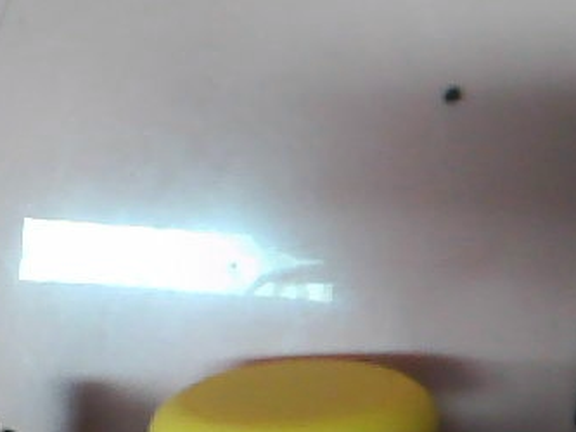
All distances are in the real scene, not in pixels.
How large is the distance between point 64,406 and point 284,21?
7.4 centimetres

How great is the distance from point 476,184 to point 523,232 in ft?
0.035

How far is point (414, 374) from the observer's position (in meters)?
0.137

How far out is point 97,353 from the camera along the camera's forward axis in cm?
14.2

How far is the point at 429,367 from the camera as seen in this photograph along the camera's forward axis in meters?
0.137

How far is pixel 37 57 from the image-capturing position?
144 millimetres

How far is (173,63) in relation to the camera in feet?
0.463

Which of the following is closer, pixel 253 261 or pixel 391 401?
pixel 391 401

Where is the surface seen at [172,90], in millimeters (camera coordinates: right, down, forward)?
(-19, -21, 141)

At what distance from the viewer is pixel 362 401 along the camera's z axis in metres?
0.110

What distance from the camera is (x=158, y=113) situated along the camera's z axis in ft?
0.464

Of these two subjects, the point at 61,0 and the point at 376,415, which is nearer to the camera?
the point at 376,415

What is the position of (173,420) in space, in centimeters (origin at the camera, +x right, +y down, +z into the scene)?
(-1.5, 2.6, 10.9)

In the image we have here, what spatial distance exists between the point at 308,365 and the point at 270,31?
0.178 ft

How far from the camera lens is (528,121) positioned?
136 mm

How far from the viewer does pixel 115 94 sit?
0.466 feet

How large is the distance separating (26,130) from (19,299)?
0.029 metres

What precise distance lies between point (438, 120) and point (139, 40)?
51 mm

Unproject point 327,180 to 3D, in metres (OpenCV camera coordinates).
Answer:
(0.006, -0.006, 0.139)

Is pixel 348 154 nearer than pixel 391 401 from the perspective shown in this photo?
No
